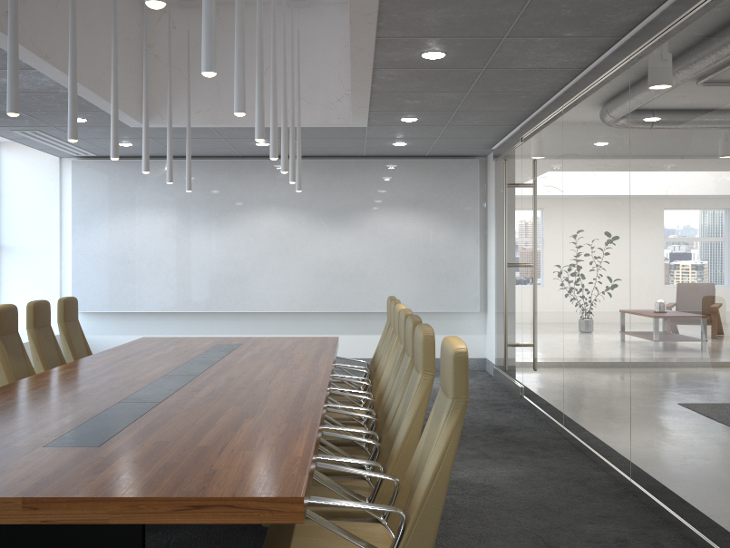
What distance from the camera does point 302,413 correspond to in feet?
15.2

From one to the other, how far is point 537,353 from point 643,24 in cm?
451

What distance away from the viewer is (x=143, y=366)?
676cm

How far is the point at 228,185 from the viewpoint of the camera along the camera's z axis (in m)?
13.0

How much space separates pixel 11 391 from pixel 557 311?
5390 mm

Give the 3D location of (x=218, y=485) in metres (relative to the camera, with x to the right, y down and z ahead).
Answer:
(-0.57, 0.82, 3.12)

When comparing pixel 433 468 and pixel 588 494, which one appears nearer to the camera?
pixel 433 468

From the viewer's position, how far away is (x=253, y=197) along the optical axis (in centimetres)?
1297

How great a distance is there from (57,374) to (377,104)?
4475 millimetres

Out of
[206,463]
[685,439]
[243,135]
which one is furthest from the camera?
[243,135]

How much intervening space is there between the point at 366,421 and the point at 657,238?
8.59ft

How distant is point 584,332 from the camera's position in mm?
7491

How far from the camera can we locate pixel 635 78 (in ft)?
20.0

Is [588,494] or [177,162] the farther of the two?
[177,162]

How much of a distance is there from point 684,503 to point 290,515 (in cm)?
331

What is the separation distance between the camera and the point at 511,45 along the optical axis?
21.2 feet

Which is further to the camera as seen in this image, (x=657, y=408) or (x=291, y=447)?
(x=657, y=408)

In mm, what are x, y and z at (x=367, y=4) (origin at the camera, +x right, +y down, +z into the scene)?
(18, -1804, 5369)

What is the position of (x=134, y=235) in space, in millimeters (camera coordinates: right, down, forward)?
(-3728, -624, 12960)

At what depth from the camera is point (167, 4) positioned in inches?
392

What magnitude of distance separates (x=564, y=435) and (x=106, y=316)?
806 cm

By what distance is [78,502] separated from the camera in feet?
9.74

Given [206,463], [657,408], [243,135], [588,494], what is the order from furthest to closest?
[243,135], [588,494], [657,408], [206,463]
